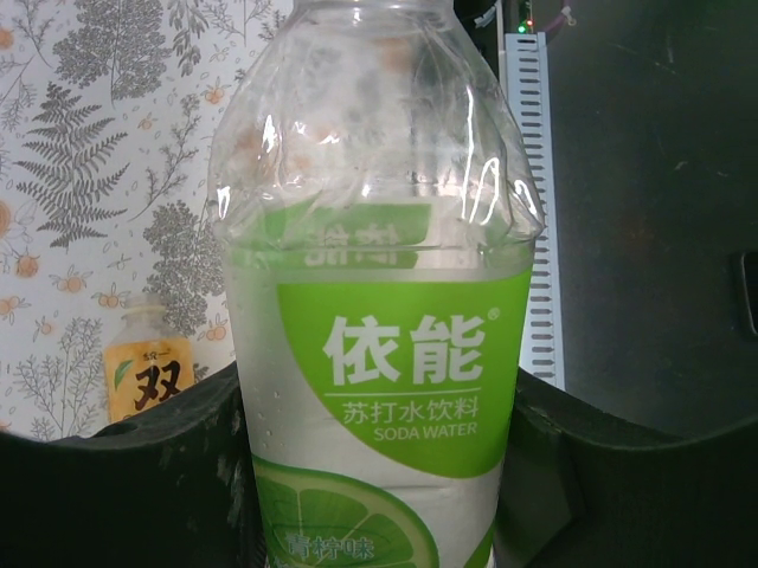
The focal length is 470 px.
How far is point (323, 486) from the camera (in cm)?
8.2
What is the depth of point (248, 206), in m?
0.072
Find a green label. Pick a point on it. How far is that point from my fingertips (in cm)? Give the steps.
Where the fingertips would meet: pixel (378, 343), depth ≈ 14.9 cm
Green label: pixel (409, 361), depth ≈ 7.4 cm
Forward = object depth − fingertip depth = 7.4 − 14.9 = -7.5 cm
Right of the fingertips ≈ 0.4 cm
Down from the fingertips ≈ -0.7 cm
Straight-line distance = √(forward² + right² + down²) = √((-7.5)² + 0.4² + (-0.7)²) = 7.5 cm
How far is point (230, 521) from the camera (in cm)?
8.7
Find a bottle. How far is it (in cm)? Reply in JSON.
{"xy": [374, 204], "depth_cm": 6.9}
